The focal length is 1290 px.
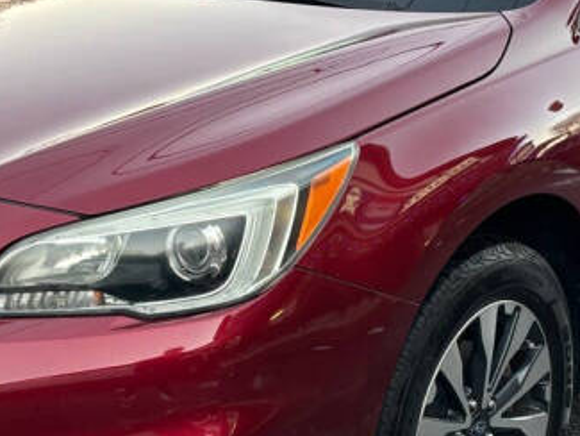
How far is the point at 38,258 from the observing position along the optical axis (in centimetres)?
217

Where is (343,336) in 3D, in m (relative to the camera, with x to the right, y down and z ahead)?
(0.09, 0.21, 2.26)

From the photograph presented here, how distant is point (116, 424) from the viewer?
6.99 feet

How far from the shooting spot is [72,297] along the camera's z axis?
7.13ft

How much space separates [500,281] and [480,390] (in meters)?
0.24

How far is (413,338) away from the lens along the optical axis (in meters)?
2.41

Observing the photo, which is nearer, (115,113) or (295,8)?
(115,113)

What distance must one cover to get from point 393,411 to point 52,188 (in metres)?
0.75

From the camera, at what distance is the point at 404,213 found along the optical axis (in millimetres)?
2356

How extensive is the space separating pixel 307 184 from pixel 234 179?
0.13 meters

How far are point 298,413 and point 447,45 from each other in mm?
901

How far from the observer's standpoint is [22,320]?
2.16 m

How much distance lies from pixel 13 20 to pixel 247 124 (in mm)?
1004

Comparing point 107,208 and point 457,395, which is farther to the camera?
point 457,395

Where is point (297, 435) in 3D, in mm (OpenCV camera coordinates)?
(12, 375, 2235)

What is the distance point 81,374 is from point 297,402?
37 centimetres

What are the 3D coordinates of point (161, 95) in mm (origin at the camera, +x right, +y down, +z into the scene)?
(-250, -237, 2510)

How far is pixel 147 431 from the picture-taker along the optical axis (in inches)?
83.9

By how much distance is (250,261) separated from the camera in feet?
7.14

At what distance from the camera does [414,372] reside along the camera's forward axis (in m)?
2.43

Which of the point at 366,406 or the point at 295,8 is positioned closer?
the point at 366,406
